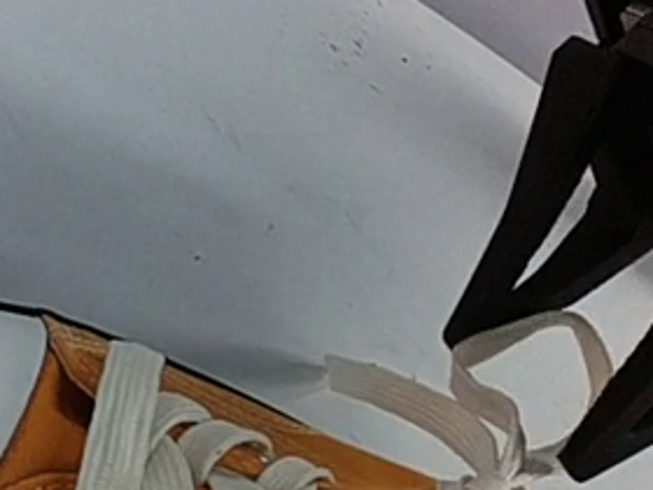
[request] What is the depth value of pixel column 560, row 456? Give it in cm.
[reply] ~15.8 centimetres
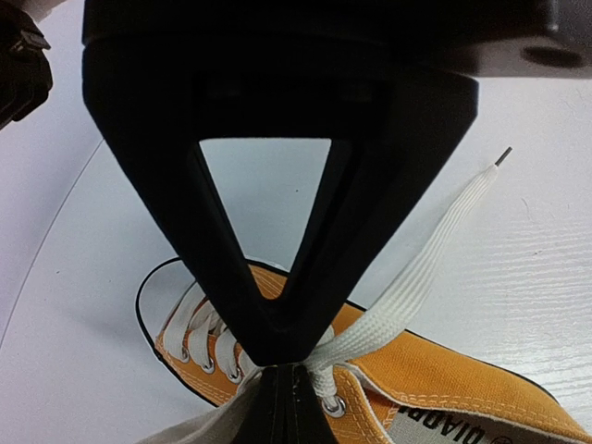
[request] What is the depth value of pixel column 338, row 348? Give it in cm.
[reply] ~9.2 centimetres
